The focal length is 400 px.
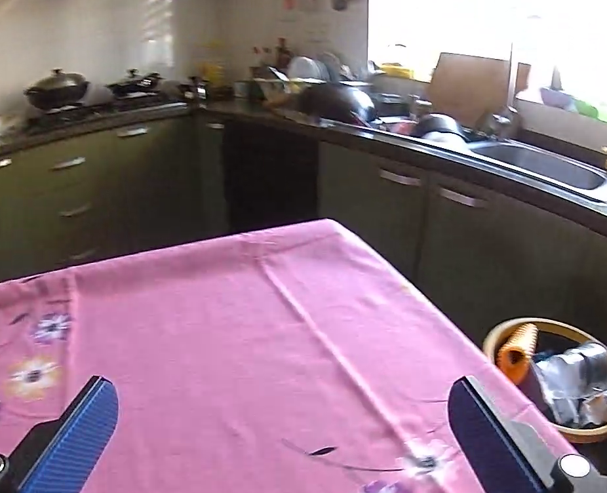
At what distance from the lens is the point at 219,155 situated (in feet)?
5.617

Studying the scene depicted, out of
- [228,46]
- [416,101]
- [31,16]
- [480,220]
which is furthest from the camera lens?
[228,46]

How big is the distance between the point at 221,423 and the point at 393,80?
4.988 feet

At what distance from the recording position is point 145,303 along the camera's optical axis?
0.467 m

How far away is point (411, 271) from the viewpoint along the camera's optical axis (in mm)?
1042

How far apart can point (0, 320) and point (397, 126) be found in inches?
47.31

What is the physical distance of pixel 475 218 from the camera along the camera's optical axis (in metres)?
0.847

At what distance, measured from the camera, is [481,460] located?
0.275ft

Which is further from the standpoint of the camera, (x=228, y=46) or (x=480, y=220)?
(x=228, y=46)

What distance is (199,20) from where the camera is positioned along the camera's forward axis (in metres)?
2.111

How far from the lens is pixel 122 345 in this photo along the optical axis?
394 millimetres

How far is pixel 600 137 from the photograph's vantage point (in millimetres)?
970

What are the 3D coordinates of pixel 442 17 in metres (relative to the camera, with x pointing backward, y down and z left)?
(-1.368, -0.925, -0.568)

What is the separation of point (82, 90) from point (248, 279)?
1.661 metres

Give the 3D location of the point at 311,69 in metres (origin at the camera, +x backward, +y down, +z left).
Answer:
(-1.663, -0.780, -0.040)

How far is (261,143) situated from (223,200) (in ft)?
1.493

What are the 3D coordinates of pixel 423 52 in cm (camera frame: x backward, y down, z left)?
(-149.3, -80.8, -50.3)

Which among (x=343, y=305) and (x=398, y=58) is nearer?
(x=343, y=305)

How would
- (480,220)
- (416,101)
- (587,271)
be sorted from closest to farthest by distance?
(587,271) < (480,220) < (416,101)

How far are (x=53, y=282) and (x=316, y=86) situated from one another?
1089 mm

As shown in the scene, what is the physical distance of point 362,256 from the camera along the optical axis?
0.583 metres

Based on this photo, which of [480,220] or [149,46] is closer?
[480,220]

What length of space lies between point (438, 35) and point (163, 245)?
5.225 feet
